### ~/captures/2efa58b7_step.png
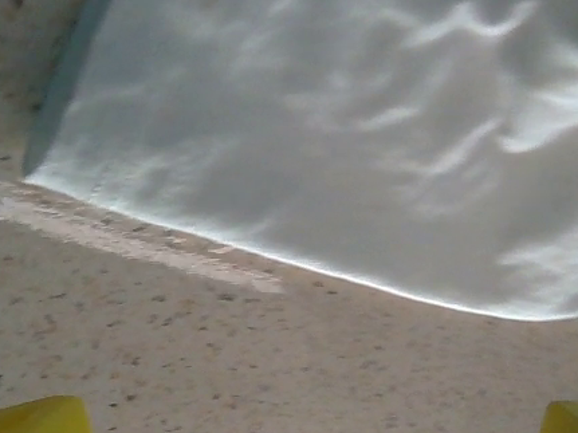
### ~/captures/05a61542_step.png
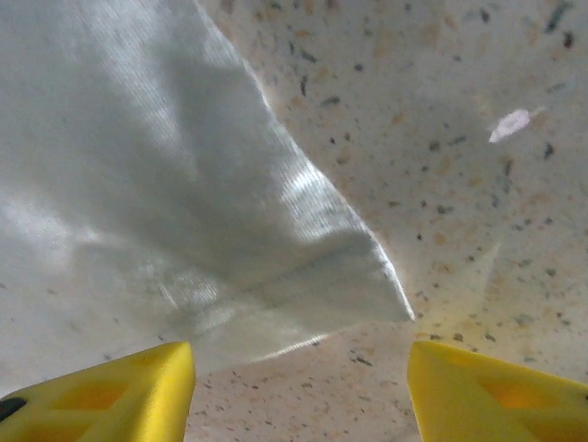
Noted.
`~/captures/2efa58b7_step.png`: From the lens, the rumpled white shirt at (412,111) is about 0.178 m away.
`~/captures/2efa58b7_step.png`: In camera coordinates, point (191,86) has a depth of 0.145 m.
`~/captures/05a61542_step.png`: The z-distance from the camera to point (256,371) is 0.112 m.
